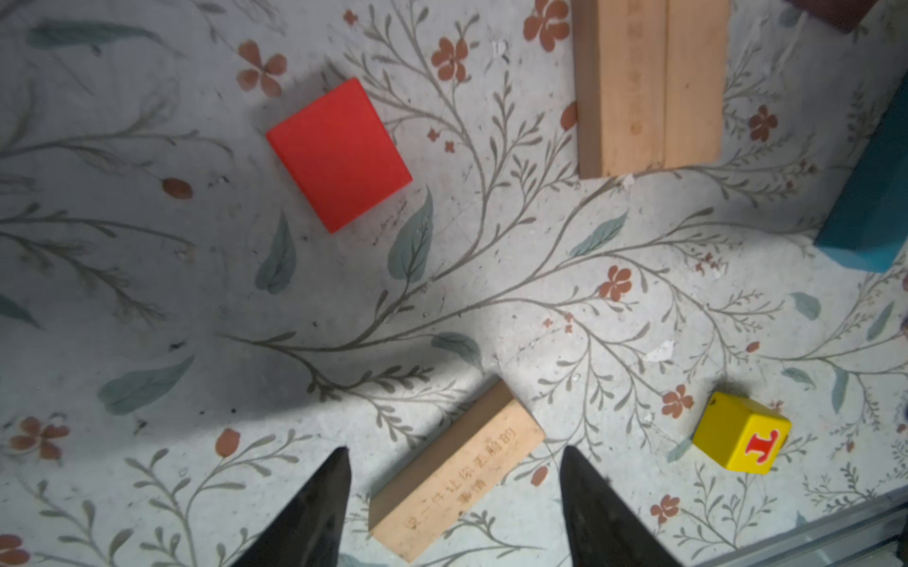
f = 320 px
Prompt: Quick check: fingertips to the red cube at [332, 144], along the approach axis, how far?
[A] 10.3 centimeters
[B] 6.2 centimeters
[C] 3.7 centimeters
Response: C

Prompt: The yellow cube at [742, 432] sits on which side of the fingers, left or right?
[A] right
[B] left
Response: A

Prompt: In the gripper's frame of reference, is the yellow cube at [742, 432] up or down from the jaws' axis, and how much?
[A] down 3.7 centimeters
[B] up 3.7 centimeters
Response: A

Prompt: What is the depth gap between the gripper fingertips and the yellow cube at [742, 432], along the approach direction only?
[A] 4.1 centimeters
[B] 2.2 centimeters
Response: A

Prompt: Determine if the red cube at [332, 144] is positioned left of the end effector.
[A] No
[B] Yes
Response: B

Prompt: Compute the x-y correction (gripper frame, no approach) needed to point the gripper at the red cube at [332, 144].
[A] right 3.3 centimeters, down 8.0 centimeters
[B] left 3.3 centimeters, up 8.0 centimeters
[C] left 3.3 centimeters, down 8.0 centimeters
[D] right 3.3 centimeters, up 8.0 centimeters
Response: B

